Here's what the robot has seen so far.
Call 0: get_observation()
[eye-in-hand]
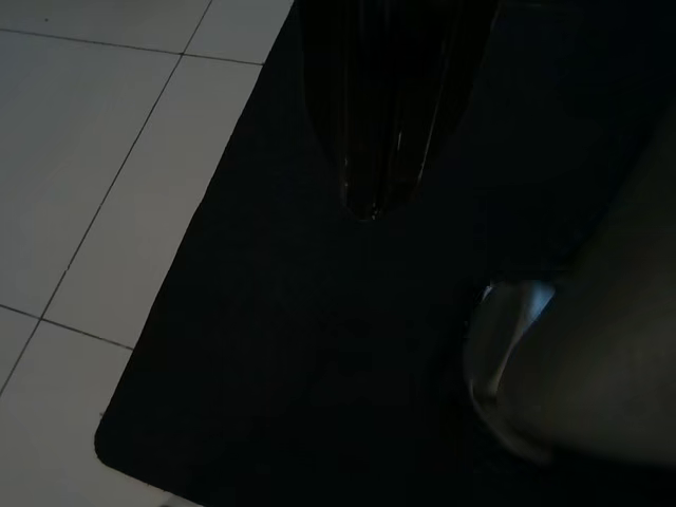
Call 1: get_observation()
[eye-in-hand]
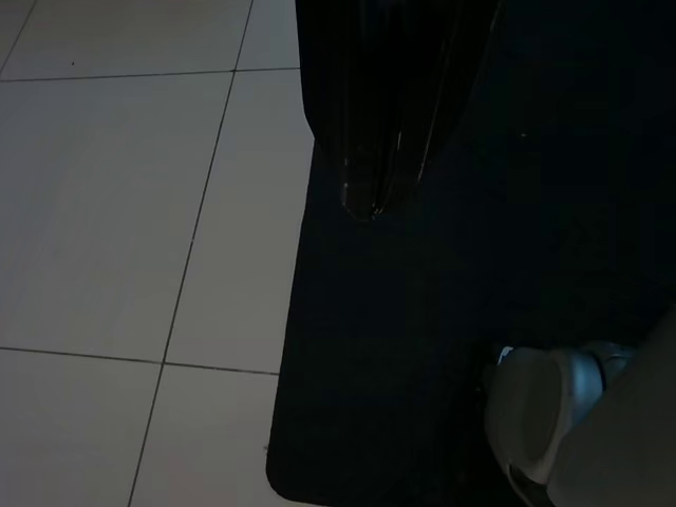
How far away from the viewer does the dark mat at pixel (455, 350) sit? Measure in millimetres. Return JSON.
{"answer_mm": 595}
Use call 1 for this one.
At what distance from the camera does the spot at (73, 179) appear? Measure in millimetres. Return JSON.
{"answer_mm": 848}
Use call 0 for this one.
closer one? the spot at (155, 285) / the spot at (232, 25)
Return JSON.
{"answer": "spot at (155, 285)"}
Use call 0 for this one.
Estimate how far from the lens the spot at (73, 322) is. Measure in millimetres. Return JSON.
{"answer_mm": 702}
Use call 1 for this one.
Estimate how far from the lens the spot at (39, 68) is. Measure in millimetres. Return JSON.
{"answer_mm": 969}
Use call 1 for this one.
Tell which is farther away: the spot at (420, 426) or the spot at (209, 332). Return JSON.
{"answer": "spot at (209, 332)"}
